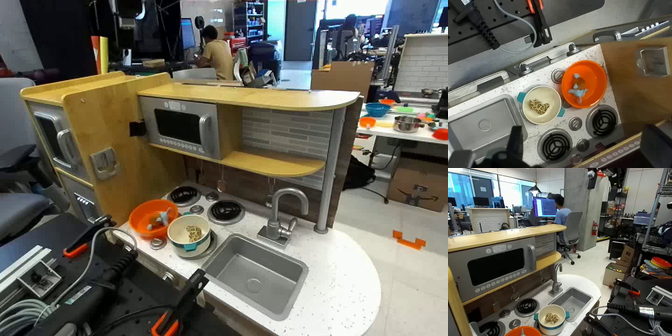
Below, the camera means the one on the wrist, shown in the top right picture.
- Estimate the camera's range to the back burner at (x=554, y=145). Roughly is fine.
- 82 centimetres
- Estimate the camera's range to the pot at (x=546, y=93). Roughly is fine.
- 73 centimetres
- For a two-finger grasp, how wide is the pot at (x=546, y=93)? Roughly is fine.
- 13 centimetres
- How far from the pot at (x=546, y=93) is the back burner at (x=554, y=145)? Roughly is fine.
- 21 centimetres
